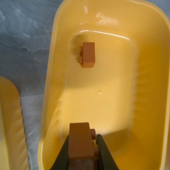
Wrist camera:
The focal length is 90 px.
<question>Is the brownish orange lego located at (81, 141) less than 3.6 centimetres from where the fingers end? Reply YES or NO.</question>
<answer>YES.</answer>
